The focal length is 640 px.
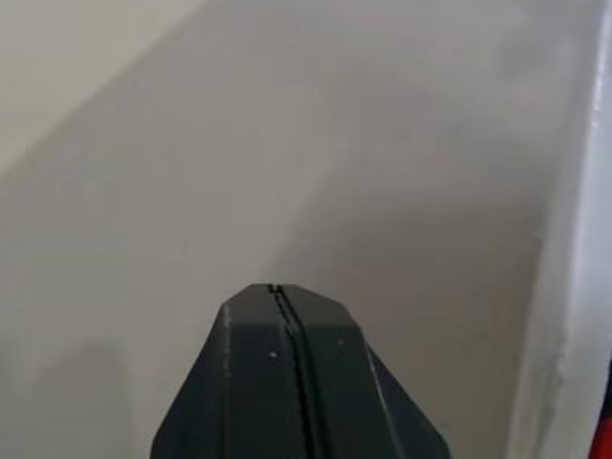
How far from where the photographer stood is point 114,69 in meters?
0.308

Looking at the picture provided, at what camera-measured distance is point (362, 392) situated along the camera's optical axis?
0.065 meters

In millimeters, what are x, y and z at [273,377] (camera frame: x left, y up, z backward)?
(3, -16, -66)

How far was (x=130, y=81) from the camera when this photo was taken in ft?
0.994

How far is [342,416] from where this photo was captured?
6.2cm

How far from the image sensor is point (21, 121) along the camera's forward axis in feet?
0.888

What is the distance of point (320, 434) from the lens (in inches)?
2.42

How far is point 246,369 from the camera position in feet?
0.218

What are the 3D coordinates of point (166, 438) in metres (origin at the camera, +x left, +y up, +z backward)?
(0.014, -0.021, -0.063)

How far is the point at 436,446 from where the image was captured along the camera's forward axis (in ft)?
0.209

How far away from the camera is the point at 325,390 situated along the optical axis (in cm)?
6.5
